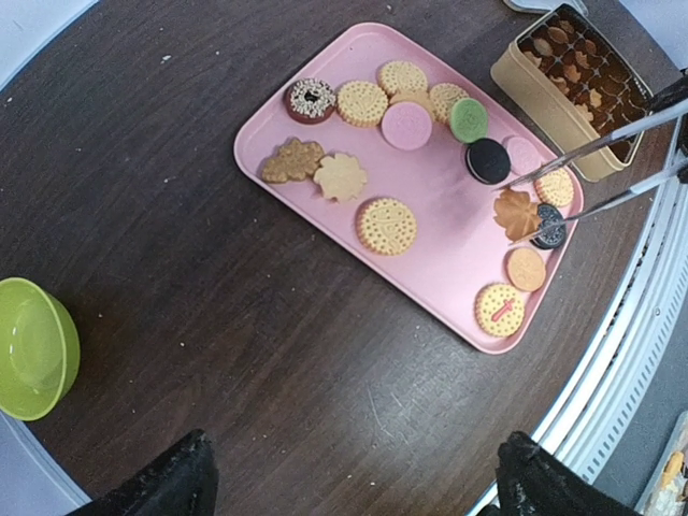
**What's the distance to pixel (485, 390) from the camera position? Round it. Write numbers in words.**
Thirty centimetres.

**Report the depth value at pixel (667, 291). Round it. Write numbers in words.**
Thirty-six centimetres.

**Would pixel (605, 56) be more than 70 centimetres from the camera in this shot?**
Nope.

